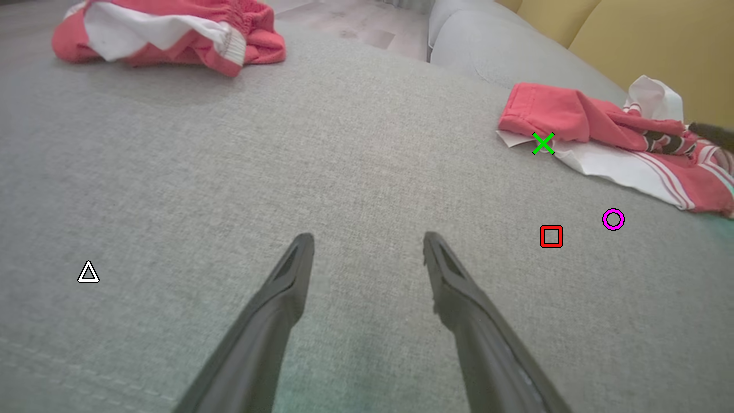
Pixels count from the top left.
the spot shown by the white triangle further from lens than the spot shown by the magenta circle no
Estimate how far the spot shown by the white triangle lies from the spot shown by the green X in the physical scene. 0.317 m
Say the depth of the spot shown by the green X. 0.246 m
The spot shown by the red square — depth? 0.179 m
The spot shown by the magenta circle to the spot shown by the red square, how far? 0.068 m
